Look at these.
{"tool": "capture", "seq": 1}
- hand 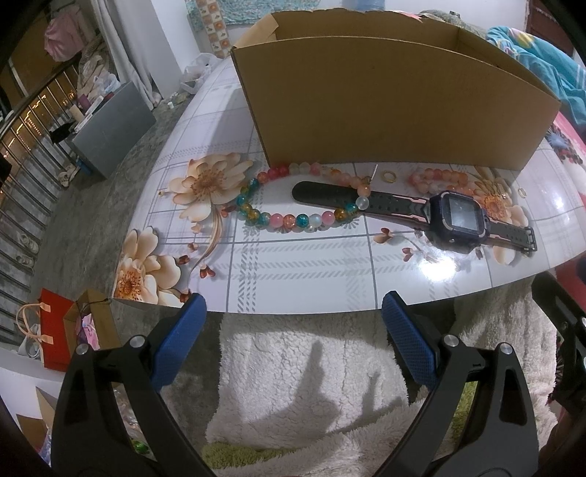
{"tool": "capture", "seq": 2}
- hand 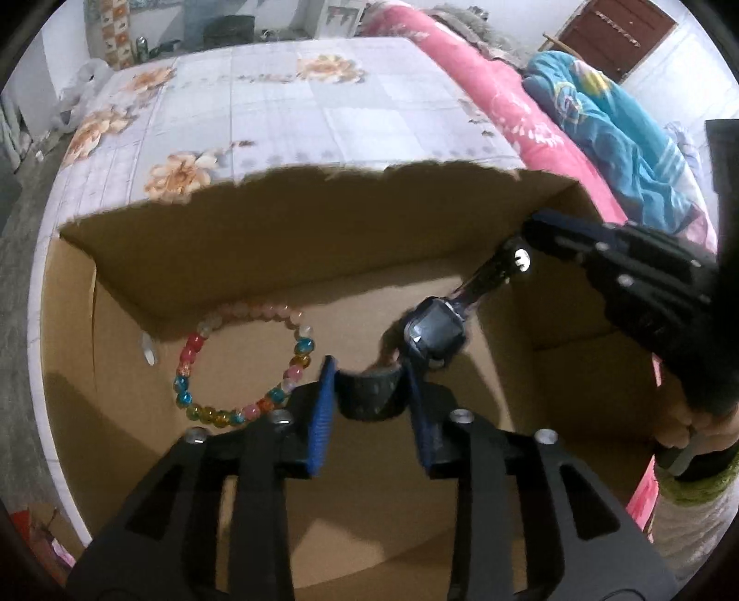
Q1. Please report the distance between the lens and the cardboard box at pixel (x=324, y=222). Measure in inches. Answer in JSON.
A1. {"answer_in": 5}

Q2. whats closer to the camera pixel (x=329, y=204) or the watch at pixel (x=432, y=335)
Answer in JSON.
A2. {"answer": "pixel (x=329, y=204)"}

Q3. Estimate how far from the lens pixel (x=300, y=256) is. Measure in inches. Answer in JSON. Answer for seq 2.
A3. {"answer_in": 6}

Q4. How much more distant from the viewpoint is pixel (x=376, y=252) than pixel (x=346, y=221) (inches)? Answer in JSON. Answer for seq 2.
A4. {"answer_in": 2}

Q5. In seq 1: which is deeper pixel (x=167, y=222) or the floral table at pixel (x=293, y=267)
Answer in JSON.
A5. {"answer": "pixel (x=167, y=222)"}

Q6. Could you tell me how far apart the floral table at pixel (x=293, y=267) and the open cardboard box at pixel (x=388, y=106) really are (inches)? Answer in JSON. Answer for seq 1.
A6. {"answer_in": 5}

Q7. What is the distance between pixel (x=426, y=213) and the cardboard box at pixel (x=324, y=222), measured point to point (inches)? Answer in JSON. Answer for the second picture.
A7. {"answer_in": 2}

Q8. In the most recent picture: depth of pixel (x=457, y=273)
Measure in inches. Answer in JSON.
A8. {"answer_in": 9}

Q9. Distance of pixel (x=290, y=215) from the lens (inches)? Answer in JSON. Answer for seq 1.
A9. {"answer_in": 6}

